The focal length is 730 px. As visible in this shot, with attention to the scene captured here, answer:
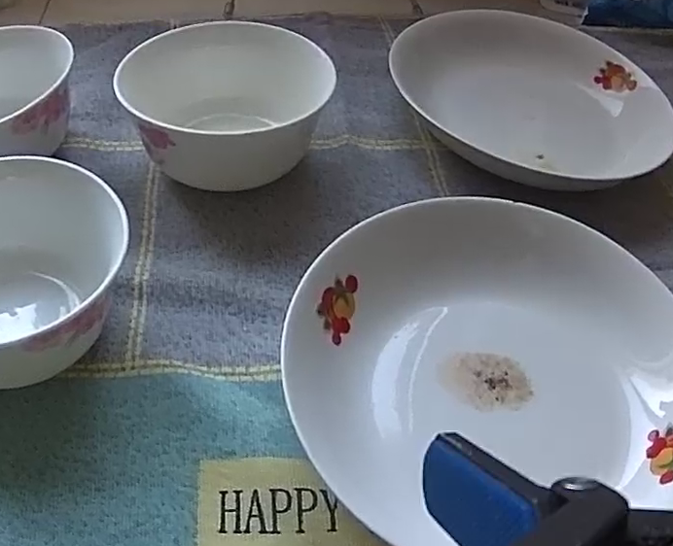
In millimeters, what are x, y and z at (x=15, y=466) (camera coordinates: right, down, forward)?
(-118, 74, 246)

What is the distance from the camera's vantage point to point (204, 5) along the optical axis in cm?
50.7

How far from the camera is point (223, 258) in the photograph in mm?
329

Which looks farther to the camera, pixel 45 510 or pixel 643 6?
pixel 643 6

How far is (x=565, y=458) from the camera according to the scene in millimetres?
269

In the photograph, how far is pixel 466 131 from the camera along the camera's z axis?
407 mm

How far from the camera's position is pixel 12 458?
0.25 m

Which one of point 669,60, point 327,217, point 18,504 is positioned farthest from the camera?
point 669,60

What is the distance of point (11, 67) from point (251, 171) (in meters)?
0.16

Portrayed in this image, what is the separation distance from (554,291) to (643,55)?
0.29 meters

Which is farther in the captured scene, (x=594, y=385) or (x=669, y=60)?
(x=669, y=60)

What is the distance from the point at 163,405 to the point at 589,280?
7.58 inches

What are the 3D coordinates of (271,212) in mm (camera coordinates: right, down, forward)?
(-31, -29, 353)

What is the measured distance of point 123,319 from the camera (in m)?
0.30

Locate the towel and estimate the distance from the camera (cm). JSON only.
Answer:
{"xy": [177, 470], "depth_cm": 25.5}

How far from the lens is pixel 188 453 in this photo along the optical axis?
0.854ft

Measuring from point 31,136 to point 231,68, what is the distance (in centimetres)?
11.6

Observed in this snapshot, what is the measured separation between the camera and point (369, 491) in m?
0.24
